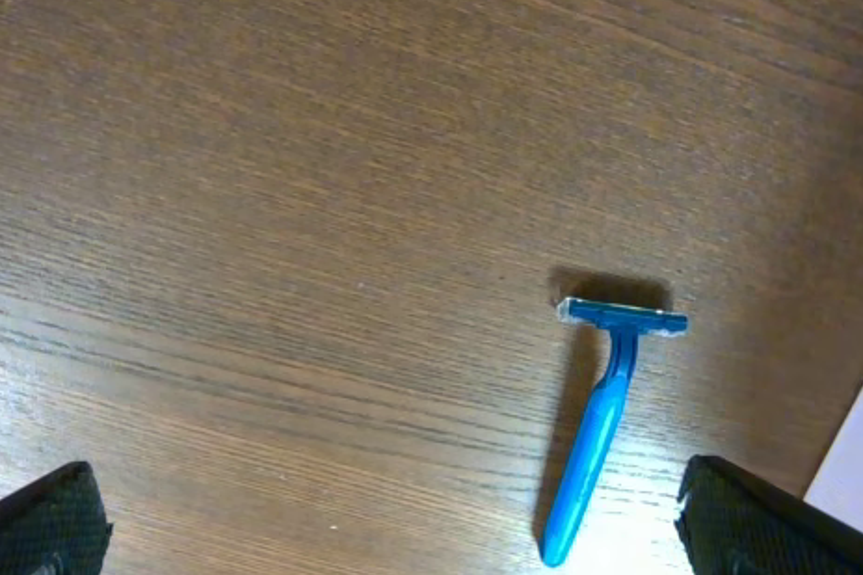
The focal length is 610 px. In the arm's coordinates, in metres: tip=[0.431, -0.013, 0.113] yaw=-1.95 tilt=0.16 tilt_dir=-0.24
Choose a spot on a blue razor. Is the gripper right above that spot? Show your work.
Blue razor: at (631, 322)
Spot straight below the gripper: (404, 271)
Offset right in the image ≈ 0.077 m
Offset up in the image ≈ -0.015 m
Image right, in the arm's axes = (cos(yaw), sin(yaw)) = (cos(-1.95), sin(-1.95)) = (-0.370, -0.929)
Image up, in the arm's axes = (-sin(yaw), cos(yaw)) = (0.929, -0.370)
Move = offset right * image right + offset up * image up = 0.077 * (-0.370, -0.929) + (-0.015) * (0.929, -0.370) = (-0.042, -0.066) m
Goal = tip + move = (0.431, -0.013) + (-0.042, -0.066) = (0.389, -0.079) m
Length of the move = sqrt((-0.042)^2 + (-0.066)^2) = 0.078 m
Lined up (within 0.02 m)? 0.078 >= 0.02, so no
